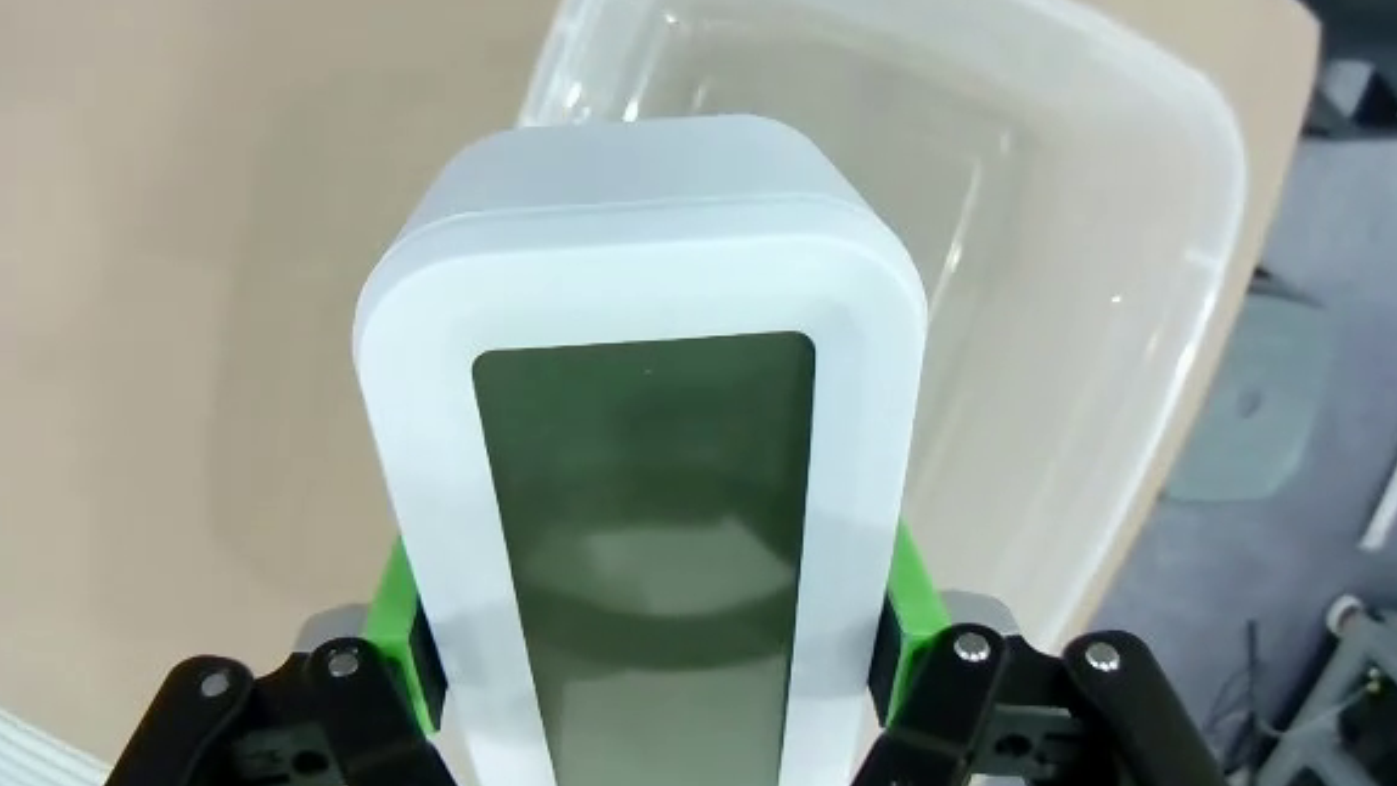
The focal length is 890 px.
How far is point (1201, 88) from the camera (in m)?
0.215
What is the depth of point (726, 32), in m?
0.314
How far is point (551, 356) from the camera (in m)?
0.093
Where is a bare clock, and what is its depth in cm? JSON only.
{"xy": [655, 485], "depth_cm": 10.1}
